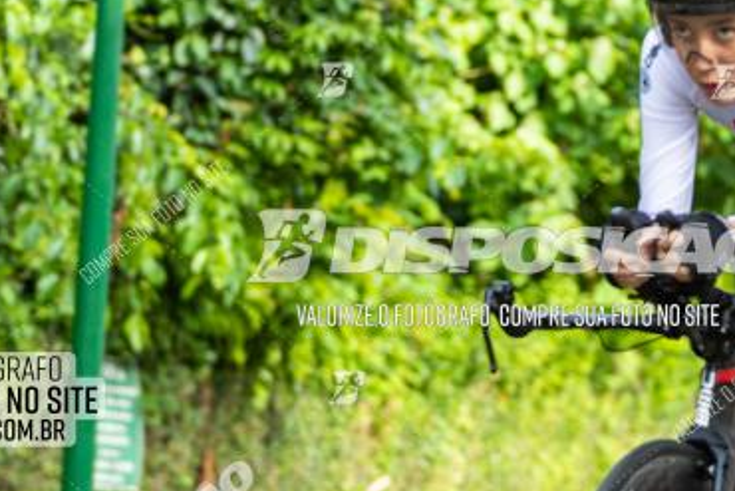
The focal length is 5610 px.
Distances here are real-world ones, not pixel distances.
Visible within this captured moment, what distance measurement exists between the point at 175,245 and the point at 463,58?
147 inches

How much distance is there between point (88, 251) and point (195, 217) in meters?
1.71

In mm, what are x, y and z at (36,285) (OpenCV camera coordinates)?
(-1448, 174, 24615)

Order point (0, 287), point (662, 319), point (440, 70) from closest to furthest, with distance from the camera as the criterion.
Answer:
point (662, 319) → point (0, 287) → point (440, 70)

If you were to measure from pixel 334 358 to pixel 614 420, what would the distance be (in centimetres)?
423

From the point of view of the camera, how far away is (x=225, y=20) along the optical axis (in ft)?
87.3

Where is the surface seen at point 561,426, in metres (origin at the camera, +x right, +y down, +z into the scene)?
(1.04, 0.97, 30.07)

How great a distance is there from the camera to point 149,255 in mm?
24867

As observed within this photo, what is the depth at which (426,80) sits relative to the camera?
91.4 ft

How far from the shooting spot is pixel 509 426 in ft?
96.3

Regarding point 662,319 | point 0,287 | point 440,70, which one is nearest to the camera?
point 662,319

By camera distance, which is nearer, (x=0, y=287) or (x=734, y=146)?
(x=0, y=287)

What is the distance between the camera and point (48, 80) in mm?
24275

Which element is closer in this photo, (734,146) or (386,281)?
(386,281)

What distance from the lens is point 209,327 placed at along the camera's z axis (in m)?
25.7

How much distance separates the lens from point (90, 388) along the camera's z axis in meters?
23.5

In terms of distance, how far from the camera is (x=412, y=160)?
88.6 ft

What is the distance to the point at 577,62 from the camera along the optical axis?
30.3 m

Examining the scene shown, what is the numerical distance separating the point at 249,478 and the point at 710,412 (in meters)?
15.2

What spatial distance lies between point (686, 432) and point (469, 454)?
17950 millimetres

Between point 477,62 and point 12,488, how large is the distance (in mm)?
7167

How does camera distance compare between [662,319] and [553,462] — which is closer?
[662,319]

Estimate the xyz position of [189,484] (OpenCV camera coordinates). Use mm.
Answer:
(-816, 1094, 25778)
